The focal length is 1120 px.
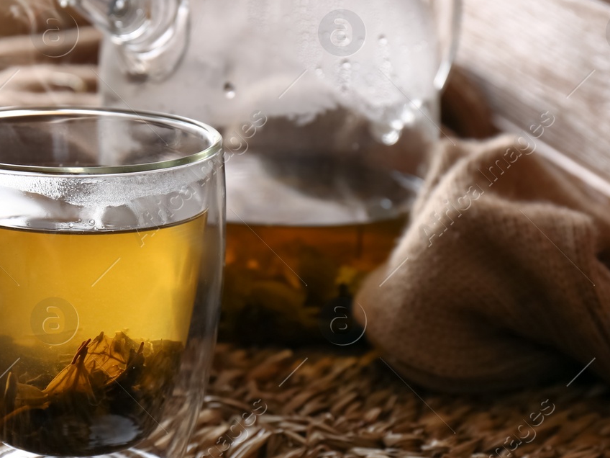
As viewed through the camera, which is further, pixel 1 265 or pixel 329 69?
pixel 329 69

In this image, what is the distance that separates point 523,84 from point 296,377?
0.37 m

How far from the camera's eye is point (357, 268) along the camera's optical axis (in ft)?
2.14

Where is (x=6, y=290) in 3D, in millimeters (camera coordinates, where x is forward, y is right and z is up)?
(440, -120, -25)

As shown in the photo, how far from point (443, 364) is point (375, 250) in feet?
0.28

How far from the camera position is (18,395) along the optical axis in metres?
0.45

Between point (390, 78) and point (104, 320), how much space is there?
0.30 meters

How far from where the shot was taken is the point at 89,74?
0.99 metres

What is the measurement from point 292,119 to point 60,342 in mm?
259

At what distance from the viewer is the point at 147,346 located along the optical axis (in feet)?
1.51

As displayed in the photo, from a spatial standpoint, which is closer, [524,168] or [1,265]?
[1,265]

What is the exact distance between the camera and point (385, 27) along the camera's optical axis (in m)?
0.67

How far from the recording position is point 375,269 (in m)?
0.66

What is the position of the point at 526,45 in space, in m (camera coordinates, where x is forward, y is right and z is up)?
(0.89, 0.17, 0.14)

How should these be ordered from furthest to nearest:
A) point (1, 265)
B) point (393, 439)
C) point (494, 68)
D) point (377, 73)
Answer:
point (494, 68)
point (377, 73)
point (393, 439)
point (1, 265)

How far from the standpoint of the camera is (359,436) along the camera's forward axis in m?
0.57

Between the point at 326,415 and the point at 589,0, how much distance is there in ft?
1.22

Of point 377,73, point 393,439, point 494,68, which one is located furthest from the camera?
point 494,68

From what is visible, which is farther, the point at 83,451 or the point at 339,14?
the point at 339,14

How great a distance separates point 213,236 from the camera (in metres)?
0.48

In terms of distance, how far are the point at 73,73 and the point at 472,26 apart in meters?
0.36

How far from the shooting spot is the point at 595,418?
612 mm

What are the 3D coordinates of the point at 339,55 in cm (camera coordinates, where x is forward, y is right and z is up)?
(66, 2, 10)
